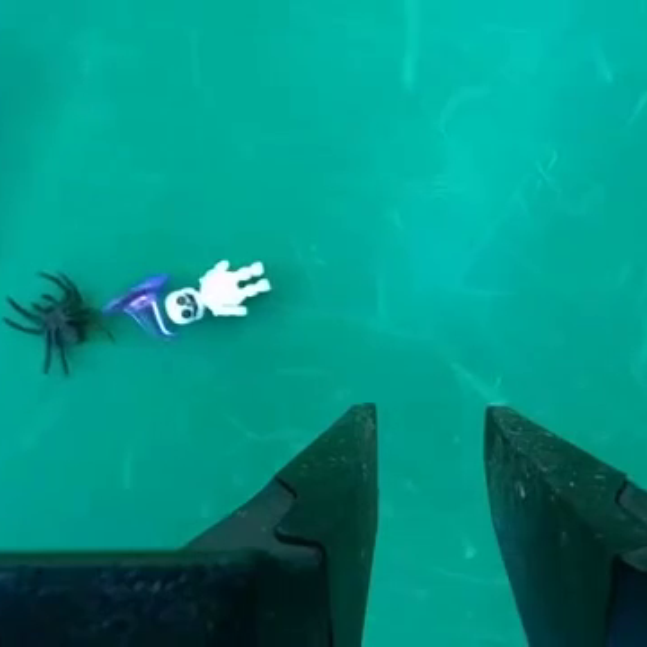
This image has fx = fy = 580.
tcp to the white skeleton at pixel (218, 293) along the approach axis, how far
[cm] 9.2 cm ahead.
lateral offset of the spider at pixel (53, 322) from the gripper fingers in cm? About 12.2 cm to the left.
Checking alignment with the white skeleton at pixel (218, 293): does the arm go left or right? Left, I think.
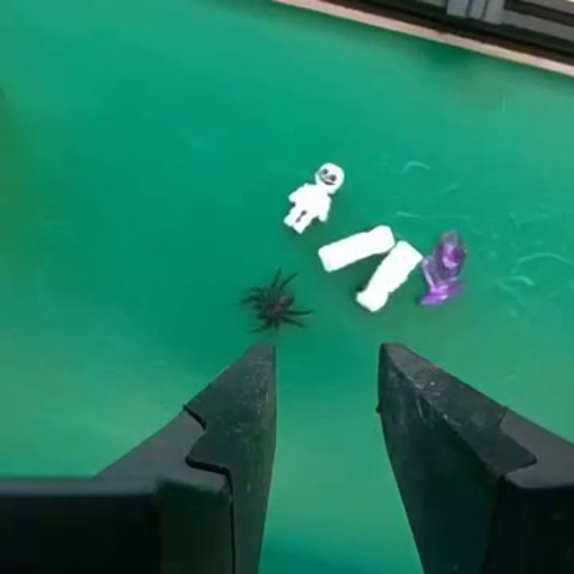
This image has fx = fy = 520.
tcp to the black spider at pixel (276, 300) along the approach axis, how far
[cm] 13.2 cm ahead.
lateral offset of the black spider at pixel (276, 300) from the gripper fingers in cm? About 1.8 cm to the left.
